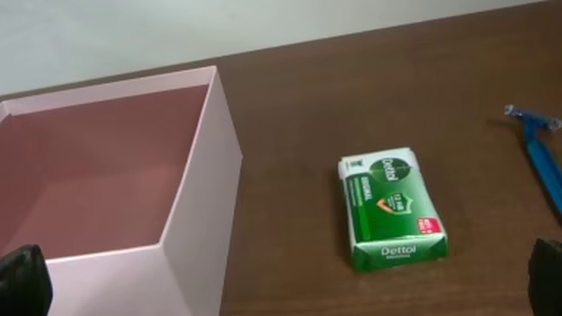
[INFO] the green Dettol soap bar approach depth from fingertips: 6.2in
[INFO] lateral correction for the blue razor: right
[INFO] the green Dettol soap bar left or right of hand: right
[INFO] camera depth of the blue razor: 14.7in
